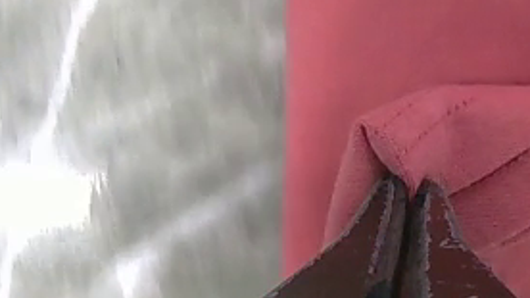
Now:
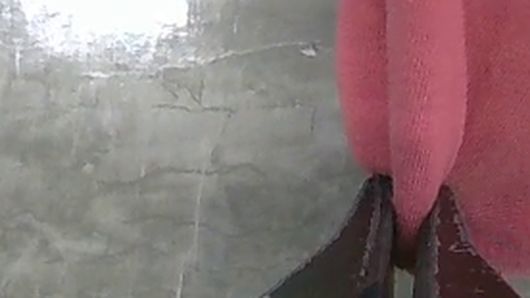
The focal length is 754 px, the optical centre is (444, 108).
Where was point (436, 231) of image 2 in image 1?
on the gripper
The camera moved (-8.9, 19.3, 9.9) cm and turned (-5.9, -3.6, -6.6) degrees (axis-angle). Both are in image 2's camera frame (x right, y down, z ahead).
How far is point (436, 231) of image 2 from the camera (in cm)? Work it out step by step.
Same point in image 1: it moves with the camera, so can't triangulate
Depth by eye ~ 11.2 cm
